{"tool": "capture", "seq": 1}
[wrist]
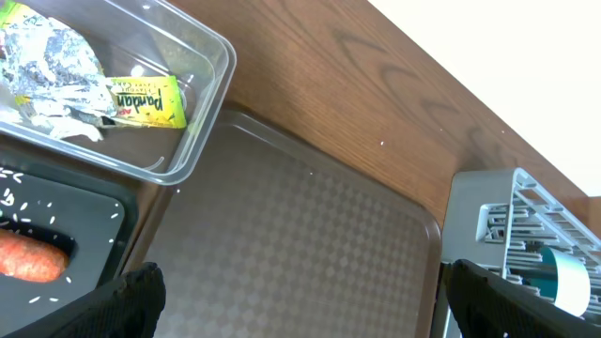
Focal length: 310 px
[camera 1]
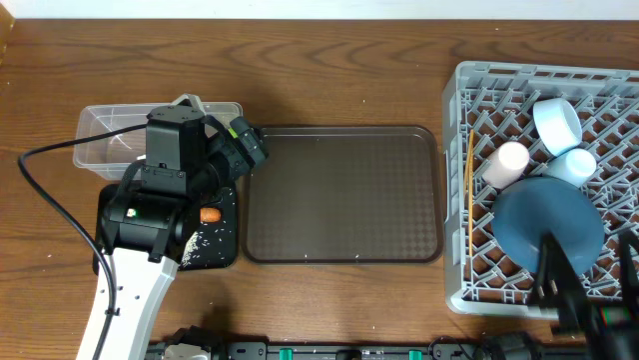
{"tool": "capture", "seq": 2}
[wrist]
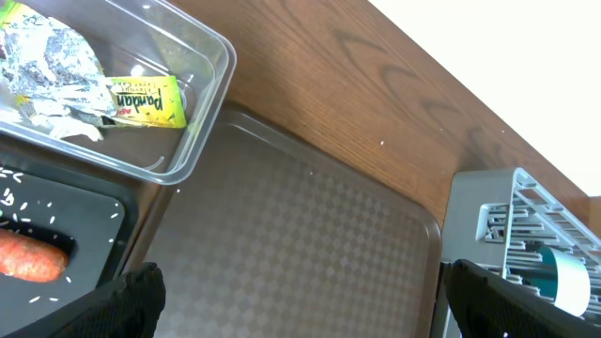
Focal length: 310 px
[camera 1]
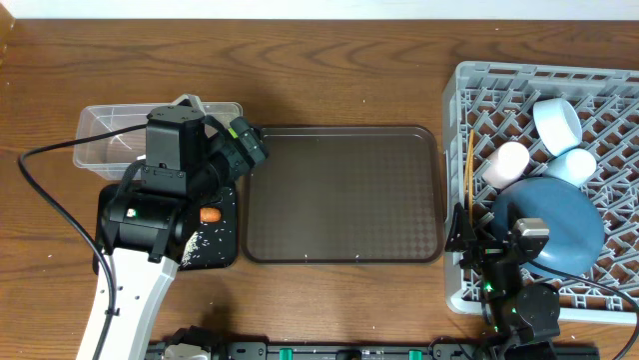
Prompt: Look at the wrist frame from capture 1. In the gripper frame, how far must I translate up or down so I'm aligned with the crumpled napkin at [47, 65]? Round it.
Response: Up: 4 cm.

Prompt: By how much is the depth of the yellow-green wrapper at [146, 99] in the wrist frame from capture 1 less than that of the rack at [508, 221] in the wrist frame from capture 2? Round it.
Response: 13 cm.

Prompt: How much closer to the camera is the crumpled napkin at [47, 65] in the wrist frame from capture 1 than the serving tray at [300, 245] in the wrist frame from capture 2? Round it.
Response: 13 cm.

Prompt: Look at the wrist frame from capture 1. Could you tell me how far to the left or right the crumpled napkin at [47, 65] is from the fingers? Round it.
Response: Left: 20 cm.

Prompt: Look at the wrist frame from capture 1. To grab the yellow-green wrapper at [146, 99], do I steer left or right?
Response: Left.

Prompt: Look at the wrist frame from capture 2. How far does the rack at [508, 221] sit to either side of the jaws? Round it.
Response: Right: 29 cm.

